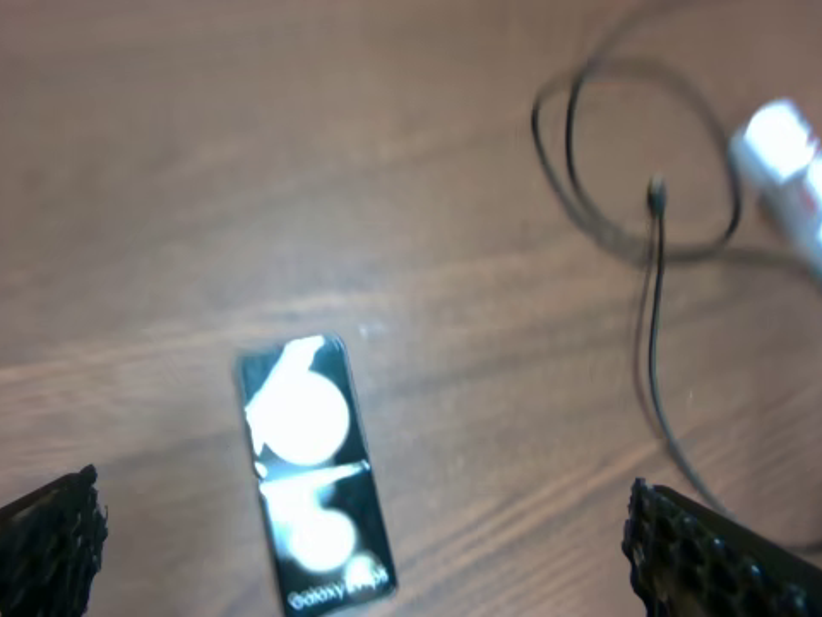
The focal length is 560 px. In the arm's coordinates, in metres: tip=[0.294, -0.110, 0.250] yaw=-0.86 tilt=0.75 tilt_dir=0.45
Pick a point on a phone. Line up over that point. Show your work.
Phone: at (312, 465)
Going straight down, the gripper lands at: (266, 471)
Offset right in the image ≈ 0.028 m
Offset up in the image ≈ 0.004 m
Image right, in the arm's axes = (cos(yaw), sin(yaw)) = (cos(-0.86), sin(-0.86)) = (0.652, -0.758)
Image up, in the arm's axes = (-sin(yaw), cos(yaw)) = (0.758, 0.652)
Move = offset right × image right + offset up × image up = 0.028 × (0.652, -0.758) + 0.004 × (0.758, 0.652) = (0.021, -0.019) m
Target = tip + move = (0.294, -0.110) + (0.021, -0.019) = (0.315, -0.129) m
Length of the move = √(0.021² + (-0.019)²) = 0.028 m
Lined up to begin with (within 0.02 m)? 0.028 ≥ 0.02, so no
